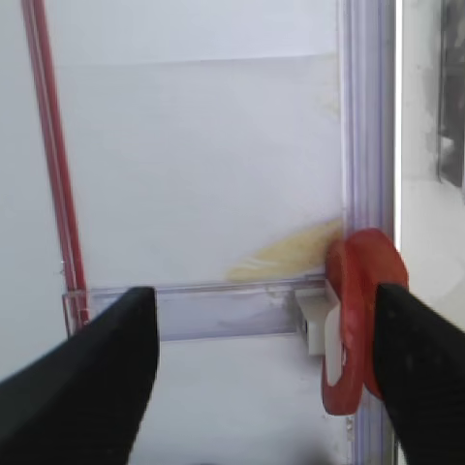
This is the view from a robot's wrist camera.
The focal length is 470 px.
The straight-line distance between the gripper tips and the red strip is 21.4 cm.
